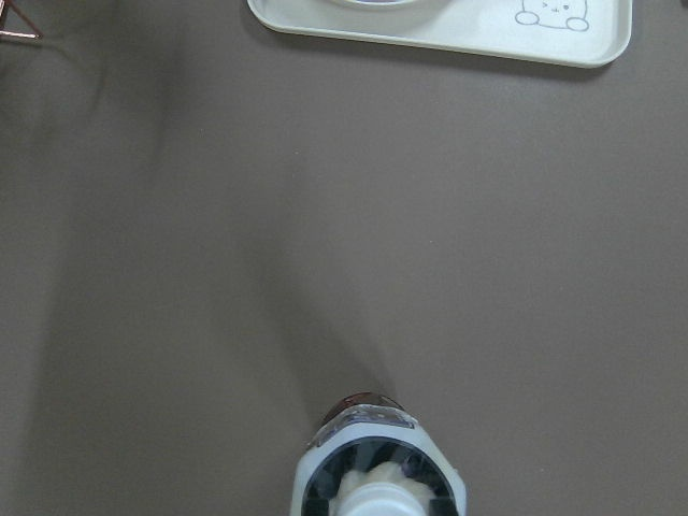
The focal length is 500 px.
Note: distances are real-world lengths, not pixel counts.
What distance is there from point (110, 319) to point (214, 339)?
79 mm

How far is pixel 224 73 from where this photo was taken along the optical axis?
0.40 metres

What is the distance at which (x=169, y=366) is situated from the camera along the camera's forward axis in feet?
1.19

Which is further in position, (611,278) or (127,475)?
(611,278)

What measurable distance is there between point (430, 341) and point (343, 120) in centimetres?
18.2

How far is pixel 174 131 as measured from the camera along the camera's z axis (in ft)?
1.28

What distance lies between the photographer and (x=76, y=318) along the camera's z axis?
36.8 centimetres

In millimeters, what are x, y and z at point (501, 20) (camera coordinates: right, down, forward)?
(127, -194, 404)

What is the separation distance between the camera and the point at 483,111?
1.290 feet

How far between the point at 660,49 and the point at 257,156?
33.6 cm

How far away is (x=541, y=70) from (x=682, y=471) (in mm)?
317

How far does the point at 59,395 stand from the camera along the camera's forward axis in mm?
360

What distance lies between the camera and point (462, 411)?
0.36m

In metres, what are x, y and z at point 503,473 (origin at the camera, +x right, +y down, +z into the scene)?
(0.113, 0.151, 0.354)

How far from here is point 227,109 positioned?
392mm

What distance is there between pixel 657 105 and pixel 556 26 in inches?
4.02

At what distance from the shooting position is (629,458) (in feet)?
1.17

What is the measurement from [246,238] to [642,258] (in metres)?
0.30

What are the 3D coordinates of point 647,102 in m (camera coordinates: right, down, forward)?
(0.241, -0.126, 0.395)

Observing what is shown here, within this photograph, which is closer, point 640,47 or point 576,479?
point 576,479

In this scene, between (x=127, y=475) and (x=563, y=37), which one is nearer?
(x=127, y=475)

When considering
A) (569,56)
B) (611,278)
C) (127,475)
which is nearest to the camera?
(127,475)

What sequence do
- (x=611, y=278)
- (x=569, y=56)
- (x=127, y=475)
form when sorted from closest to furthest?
(x=127, y=475)
(x=611, y=278)
(x=569, y=56)
